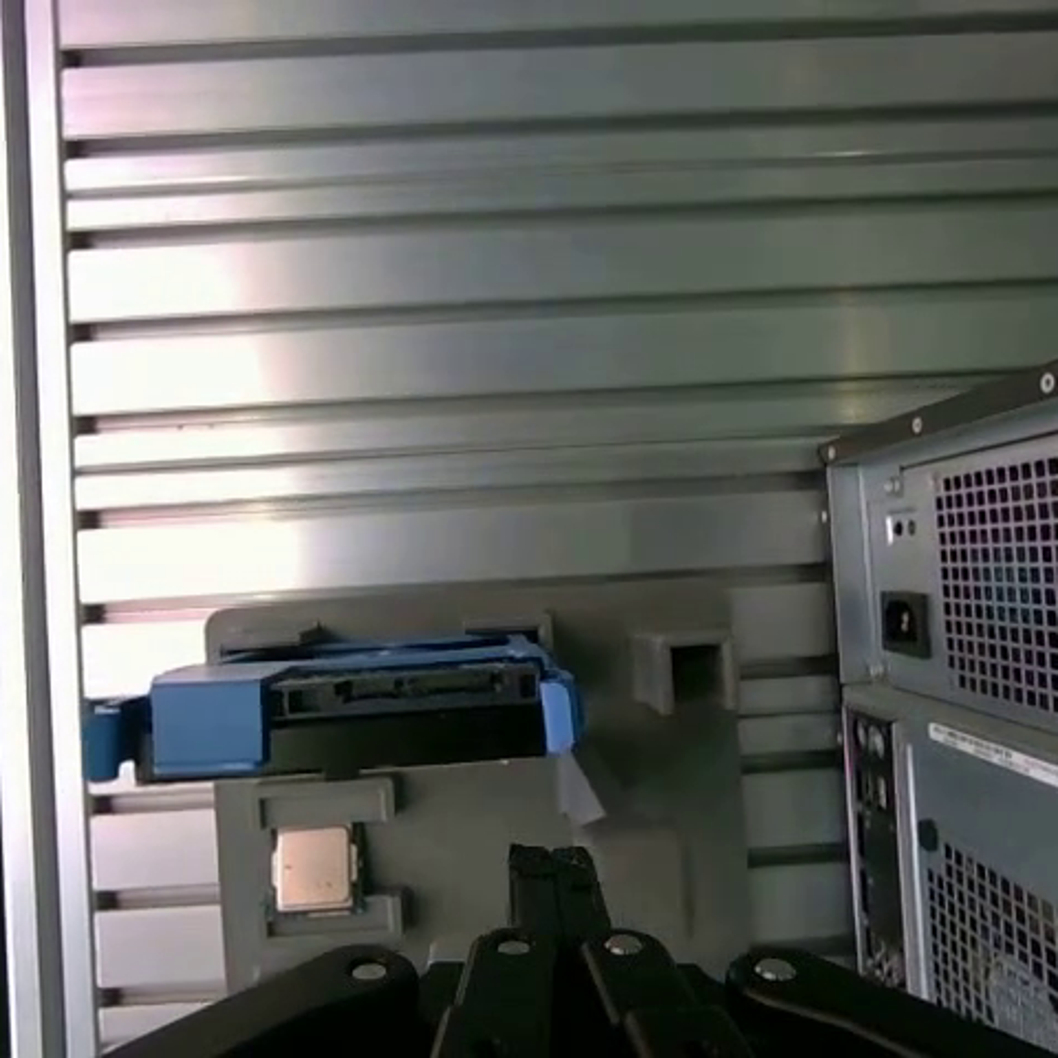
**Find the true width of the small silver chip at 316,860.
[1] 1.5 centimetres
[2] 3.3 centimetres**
[2]

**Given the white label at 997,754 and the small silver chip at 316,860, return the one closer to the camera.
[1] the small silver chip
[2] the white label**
[2]

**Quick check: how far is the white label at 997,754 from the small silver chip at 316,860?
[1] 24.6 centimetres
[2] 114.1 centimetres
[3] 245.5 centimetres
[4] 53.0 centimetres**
[1]

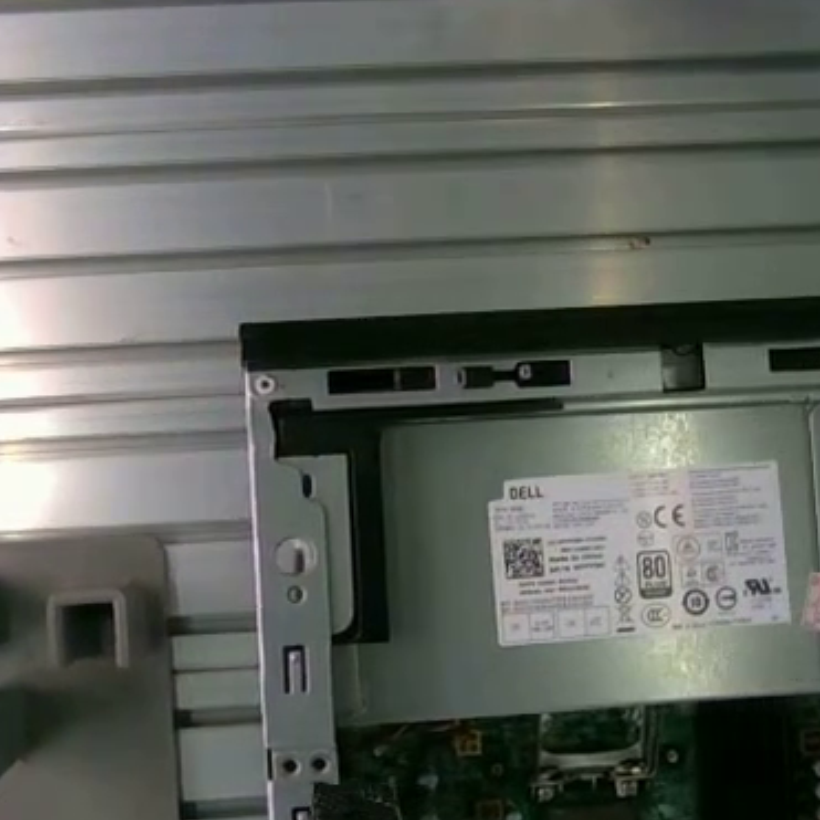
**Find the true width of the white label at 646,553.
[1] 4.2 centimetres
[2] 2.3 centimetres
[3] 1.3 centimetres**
[1]

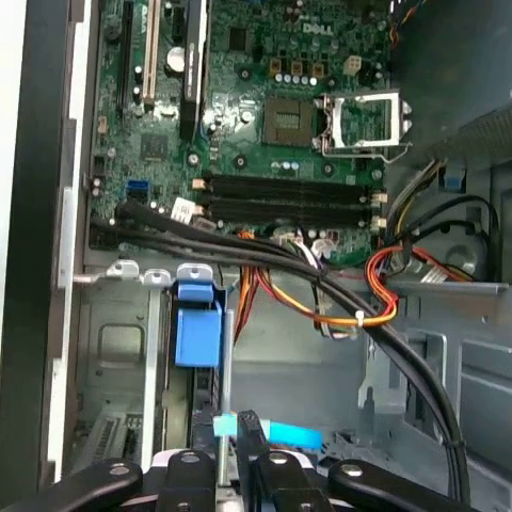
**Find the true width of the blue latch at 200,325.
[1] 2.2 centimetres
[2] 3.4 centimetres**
[1]

